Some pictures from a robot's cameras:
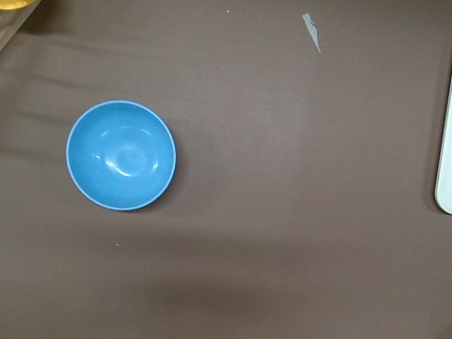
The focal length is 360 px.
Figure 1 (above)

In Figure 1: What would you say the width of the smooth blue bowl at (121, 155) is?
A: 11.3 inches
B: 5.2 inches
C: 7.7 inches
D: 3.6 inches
B
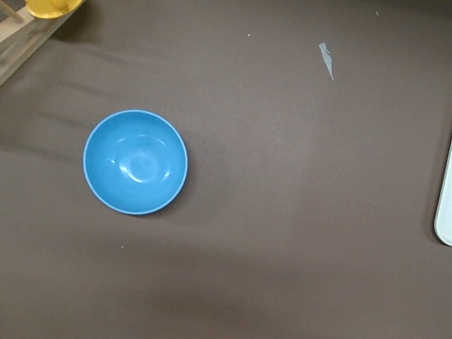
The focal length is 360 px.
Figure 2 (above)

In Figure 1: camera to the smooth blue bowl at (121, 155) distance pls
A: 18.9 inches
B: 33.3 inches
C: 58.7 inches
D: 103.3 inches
A
